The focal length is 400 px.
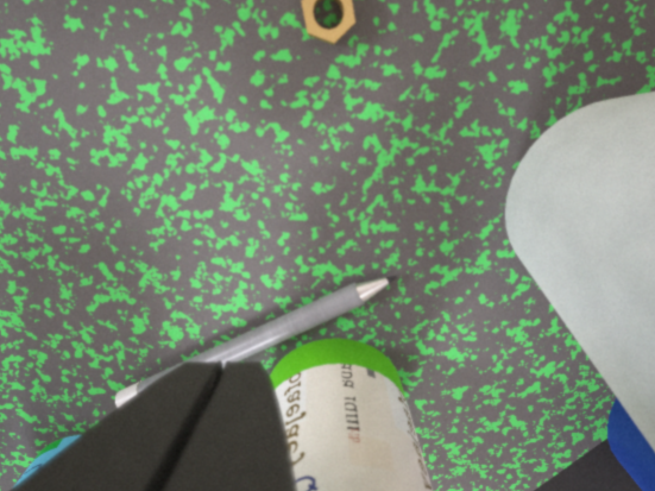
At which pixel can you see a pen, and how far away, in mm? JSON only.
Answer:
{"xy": [276, 329], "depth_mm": 139}

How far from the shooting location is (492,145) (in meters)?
0.12

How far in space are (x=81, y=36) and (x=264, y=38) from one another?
0.164 ft

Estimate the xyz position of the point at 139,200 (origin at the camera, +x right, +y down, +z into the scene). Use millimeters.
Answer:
(-60, -14, 128)

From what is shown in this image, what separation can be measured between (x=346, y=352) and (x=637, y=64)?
0.13 metres

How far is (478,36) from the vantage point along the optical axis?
0.11 metres

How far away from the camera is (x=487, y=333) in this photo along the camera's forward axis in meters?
0.15

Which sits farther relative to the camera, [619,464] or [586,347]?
[619,464]

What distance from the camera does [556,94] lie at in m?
0.12

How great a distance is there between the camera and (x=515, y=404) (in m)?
0.17

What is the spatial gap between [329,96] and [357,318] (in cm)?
7.7

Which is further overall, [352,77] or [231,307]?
[231,307]

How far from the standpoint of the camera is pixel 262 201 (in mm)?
130

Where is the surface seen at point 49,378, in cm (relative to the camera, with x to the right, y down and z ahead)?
(-10.6, 5.1, 15.3)

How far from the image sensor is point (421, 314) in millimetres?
148

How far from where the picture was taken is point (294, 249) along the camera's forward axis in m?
0.14

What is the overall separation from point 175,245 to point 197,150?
0.03 m

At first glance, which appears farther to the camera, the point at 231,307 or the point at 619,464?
the point at 619,464
